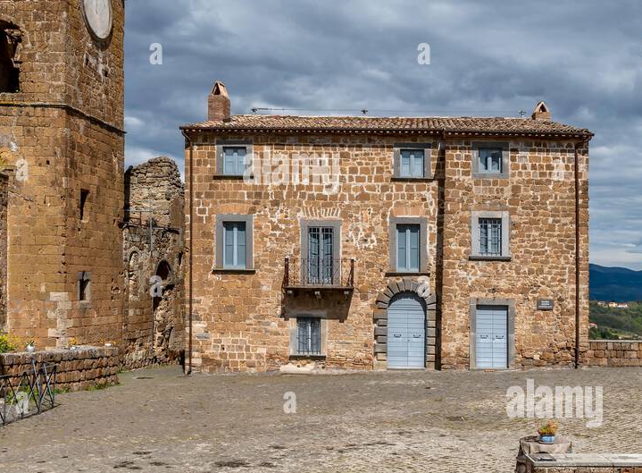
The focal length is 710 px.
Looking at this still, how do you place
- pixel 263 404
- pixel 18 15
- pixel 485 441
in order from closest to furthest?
pixel 485 441 < pixel 263 404 < pixel 18 15

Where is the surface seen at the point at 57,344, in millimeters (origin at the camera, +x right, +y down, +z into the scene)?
(-7616, 3119, 20200)

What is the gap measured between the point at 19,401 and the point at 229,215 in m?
9.78

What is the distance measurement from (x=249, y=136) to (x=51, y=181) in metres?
6.39

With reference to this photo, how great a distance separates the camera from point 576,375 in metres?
21.8

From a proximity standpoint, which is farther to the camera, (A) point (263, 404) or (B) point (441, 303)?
(B) point (441, 303)

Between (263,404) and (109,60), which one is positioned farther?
(109,60)

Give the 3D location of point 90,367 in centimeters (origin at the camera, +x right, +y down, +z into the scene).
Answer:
(-610, 347, 1856)

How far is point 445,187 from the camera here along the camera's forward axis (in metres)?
23.2

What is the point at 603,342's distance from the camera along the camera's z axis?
77.8 feet

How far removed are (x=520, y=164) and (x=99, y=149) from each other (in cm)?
1374

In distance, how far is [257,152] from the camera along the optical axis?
75.6ft

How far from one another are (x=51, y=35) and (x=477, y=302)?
51.0ft

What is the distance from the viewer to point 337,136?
23.1 meters

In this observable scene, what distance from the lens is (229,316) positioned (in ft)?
75.2

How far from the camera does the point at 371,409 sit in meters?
16.1

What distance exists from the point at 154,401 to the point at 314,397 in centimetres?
396

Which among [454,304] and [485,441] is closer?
[485,441]

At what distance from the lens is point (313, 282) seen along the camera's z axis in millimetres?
22839

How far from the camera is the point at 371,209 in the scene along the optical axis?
2321cm

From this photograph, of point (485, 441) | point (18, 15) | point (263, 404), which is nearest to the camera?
point (485, 441)

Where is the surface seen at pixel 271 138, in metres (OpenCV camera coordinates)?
(-1.61, -3.22, 22.93)

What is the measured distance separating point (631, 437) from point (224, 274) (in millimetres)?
13367
